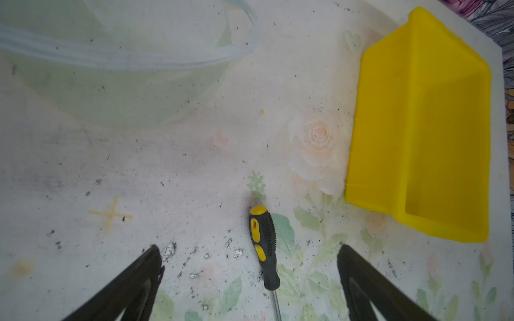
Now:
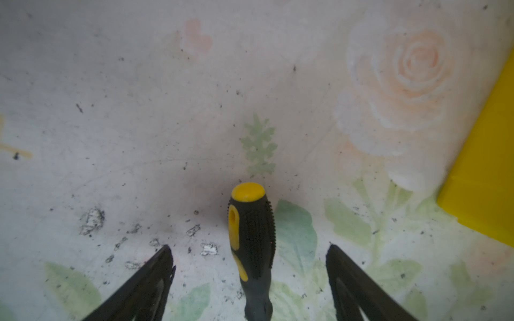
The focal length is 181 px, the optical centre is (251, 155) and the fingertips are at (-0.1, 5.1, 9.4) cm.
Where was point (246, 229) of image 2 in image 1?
[262, 228]
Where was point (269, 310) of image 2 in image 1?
[278, 279]
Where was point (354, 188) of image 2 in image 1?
[305, 199]
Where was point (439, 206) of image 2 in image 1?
[346, 200]
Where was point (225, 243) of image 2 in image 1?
[246, 246]
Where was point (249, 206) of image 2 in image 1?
[262, 216]
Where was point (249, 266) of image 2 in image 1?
[266, 248]
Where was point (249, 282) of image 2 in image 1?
[266, 260]
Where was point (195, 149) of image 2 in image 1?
[225, 194]
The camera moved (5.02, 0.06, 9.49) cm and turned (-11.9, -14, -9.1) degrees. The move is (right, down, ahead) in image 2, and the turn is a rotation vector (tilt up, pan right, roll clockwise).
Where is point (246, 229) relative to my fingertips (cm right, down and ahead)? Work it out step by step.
Match in image 1: (262, 228)
Lens distortion: small
Corrected for the turn = (262, 228) rotated by (11.9, 14, 9.1) degrees = (297, 193)
Shift in x = 297 - 246 = 51 px
Pixels from centre = 297 - 251 = 46 px
Depth = (focal length * move right - pixels from centre * move ahead) / shift = (181 * 5.02 - 46 * 9.49) / 51 = (908.62 - 436.54) / 51 = 472.08 / 51 = 9.3 cm
Right of the camera ≈ -0.3 cm
Down from the camera ≈ 3.6 cm
From the fingertips = (right, down, depth) - fingertips = (-0.3, 3.6, 9.3) - (-0.1, 5.1, 9.4) = (-0.2, -1.5, -0.1) cm
Would closing now pinch that exact spot? maybe
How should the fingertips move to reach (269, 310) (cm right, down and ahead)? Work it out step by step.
Match in image 1: (278, 279)
Lens distortion: small
Corrected for the turn = (278, 279) rotated by (11.9, 14, 9.1) degrees = (303, 241)
Shift in y = 241 - 310 = -69 px
Pixels from centre = 241 - 155 = 86 px
Depth = (focal length * move down - pixels from centre * move ahead) / shift = (181 * 0.06 - 86 * 9.49) / (-69) = (10.86 - 816.14) / (-69) = -805.28 / (-69) = 11.7 cm
Right of the camera ≈ 1.2 cm
Down from the camera ≈ 9.5 cm
From the fingertips = (right, down, depth) - fingertips = (1.2, 9.5, 11.7) - (-0.1, 5.1, 9.4) = (1.3, 4.4, 2.3) cm
Would closing now pinch that exact spot? no
